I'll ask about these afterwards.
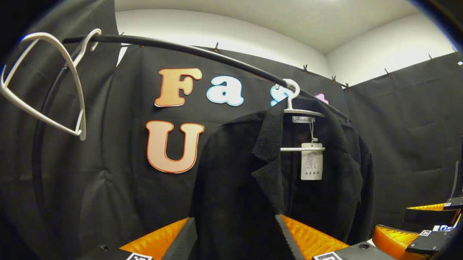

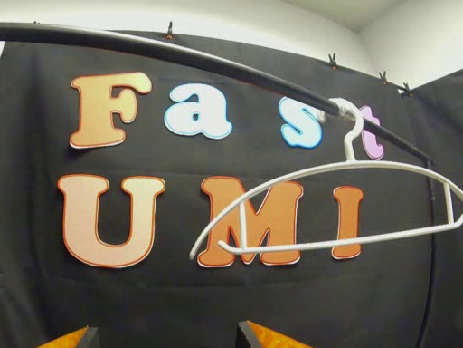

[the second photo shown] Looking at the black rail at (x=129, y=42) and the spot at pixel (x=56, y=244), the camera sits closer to the black rail at (x=129, y=42).
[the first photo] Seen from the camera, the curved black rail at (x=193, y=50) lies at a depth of 264 mm.
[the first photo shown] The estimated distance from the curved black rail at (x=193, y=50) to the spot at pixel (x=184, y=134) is 616 mm.
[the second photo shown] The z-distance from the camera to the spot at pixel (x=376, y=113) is 1202 mm.
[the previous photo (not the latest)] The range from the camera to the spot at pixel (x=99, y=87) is 712 mm.
